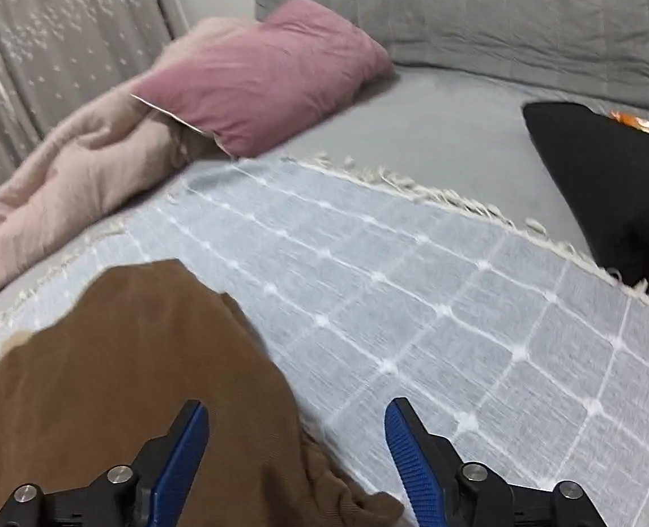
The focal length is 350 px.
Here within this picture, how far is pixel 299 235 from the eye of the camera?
410 millimetres

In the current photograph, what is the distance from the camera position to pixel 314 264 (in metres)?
0.36

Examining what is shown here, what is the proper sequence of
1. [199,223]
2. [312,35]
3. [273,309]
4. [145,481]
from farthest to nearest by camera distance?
[312,35], [199,223], [273,309], [145,481]

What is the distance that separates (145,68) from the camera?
1906 mm

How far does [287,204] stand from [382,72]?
0.68 metres

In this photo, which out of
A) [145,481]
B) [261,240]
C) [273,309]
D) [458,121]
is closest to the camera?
[145,481]

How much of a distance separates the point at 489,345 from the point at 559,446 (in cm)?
9.6

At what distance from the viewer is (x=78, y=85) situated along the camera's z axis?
160.0 centimetres

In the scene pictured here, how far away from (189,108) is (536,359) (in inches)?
28.92

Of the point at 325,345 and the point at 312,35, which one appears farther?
the point at 312,35

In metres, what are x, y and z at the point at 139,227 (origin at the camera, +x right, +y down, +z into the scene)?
(-0.322, -0.071, 0.549)

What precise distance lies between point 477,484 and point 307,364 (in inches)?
8.06

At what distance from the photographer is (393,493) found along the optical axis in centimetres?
16.8

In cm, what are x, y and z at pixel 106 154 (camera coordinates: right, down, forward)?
(-46.7, -25.7, 63.1)

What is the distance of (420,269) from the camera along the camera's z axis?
320 millimetres

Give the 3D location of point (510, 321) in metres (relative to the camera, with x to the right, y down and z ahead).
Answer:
(0.152, 0.042, 0.251)

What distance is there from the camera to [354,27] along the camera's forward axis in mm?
868

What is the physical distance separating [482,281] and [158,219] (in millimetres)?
513

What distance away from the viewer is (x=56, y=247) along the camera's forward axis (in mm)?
593

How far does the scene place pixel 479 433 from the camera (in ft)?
0.62

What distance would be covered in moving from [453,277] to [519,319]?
74mm

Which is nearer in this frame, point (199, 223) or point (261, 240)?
point (261, 240)

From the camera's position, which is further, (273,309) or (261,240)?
(261,240)
